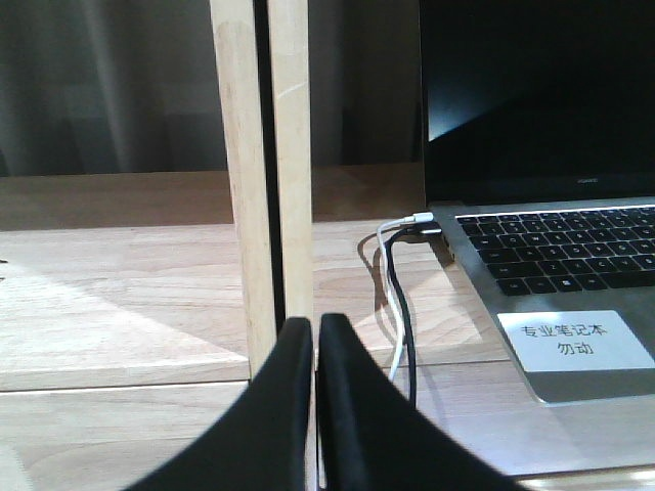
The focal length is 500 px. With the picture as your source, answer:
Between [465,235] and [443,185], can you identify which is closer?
[465,235]

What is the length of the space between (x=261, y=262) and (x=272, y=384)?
0.649ft

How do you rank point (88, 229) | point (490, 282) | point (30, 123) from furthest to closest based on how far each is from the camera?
point (30, 123), point (88, 229), point (490, 282)

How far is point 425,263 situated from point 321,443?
315 millimetres

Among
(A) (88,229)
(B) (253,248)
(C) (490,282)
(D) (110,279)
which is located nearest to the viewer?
(B) (253,248)

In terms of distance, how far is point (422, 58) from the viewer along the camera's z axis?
45.5cm

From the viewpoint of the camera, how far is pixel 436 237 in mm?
444

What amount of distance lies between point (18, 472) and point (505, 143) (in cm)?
47.4

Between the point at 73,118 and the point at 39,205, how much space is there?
164 mm

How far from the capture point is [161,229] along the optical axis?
46.3cm

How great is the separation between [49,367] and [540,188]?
42.9cm

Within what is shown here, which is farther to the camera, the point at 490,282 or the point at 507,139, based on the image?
the point at 507,139

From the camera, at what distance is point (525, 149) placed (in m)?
0.471

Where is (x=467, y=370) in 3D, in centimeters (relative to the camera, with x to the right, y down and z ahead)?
(10.1, 9.7, 33.7)

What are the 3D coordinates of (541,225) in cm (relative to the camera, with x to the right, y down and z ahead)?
(19.3, 0.1, 43.2)

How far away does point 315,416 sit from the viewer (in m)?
0.107

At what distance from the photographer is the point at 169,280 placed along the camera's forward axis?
1.288ft

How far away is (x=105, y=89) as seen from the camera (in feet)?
2.034

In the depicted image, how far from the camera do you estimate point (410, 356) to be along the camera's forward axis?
32.2 cm

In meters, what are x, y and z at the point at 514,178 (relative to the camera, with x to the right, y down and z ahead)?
(0.186, -0.043, 0.475)

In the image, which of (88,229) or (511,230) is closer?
(511,230)

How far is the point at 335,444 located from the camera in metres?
0.081

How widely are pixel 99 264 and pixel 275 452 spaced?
390 millimetres
